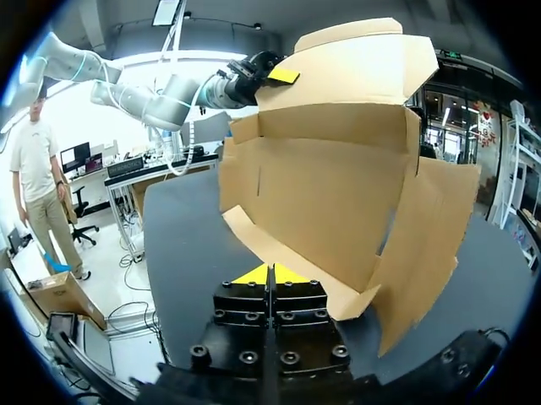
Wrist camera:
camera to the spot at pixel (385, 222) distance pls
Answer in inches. About 4.9 in
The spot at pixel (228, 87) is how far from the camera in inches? About 11.3 in
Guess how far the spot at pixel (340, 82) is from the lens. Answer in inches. About 5.4 in
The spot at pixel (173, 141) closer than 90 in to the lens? Yes
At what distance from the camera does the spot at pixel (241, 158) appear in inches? About 11.5 in
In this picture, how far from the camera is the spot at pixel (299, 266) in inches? About 8.0 in
